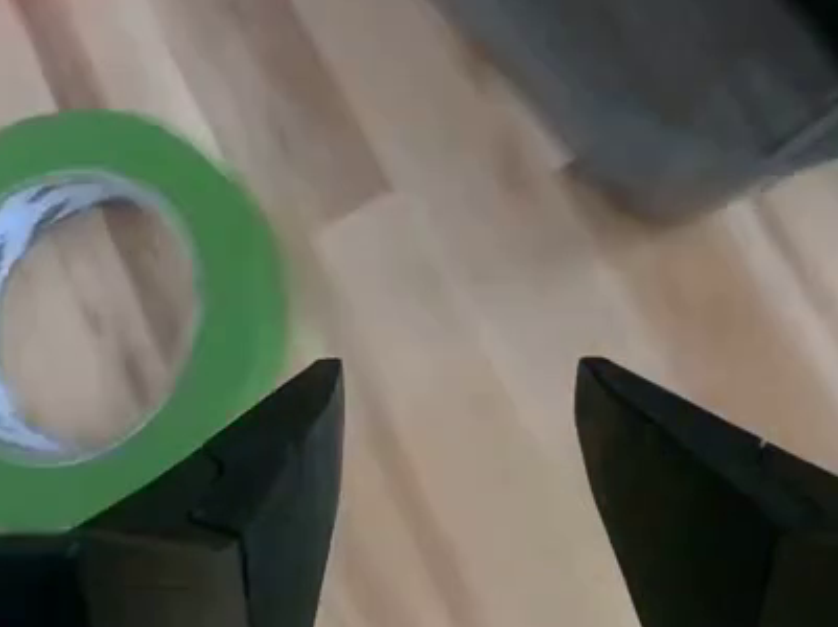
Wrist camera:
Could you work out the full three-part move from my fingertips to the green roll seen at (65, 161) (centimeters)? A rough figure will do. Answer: 11 to the left, 2 up, 10 forward
